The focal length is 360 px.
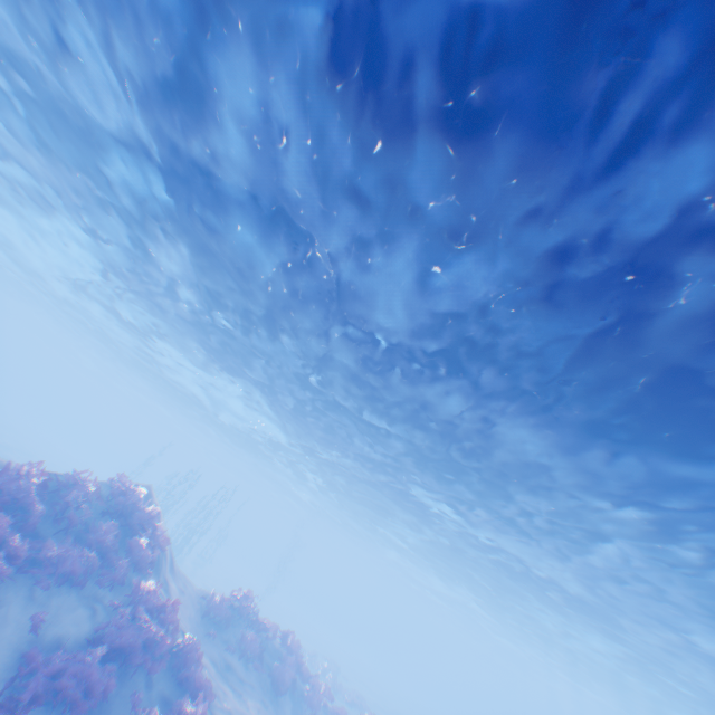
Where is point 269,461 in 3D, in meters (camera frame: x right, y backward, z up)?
(-10.76, -43.84, -12.81)

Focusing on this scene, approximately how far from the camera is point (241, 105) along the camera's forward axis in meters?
8.65

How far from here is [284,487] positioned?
5388cm

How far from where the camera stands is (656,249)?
638 centimetres

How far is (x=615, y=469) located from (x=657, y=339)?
5801 mm

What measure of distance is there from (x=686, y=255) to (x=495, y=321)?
3.94 m

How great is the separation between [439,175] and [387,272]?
10.5 feet

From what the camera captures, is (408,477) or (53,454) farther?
(53,454)

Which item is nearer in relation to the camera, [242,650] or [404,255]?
[404,255]

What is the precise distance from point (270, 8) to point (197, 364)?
25.2 meters

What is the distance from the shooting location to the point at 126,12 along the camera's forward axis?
841 cm

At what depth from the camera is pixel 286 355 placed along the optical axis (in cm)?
1806

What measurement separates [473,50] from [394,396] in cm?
1162

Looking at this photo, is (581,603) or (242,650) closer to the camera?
(242,650)

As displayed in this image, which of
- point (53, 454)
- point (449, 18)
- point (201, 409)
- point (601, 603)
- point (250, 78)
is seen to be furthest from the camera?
point (53, 454)

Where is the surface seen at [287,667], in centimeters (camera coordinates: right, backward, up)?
(-320, -1638, -1420)

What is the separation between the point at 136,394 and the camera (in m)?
64.9

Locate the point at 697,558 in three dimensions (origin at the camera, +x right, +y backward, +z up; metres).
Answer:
(11.95, -12.55, -7.04)

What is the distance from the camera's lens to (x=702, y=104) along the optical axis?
486cm

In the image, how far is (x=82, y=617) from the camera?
977 cm

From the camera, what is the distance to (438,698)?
79438mm

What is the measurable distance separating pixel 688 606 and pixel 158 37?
27.3 metres

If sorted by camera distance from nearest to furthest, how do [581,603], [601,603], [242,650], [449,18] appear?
[449,18], [242,650], [601,603], [581,603]
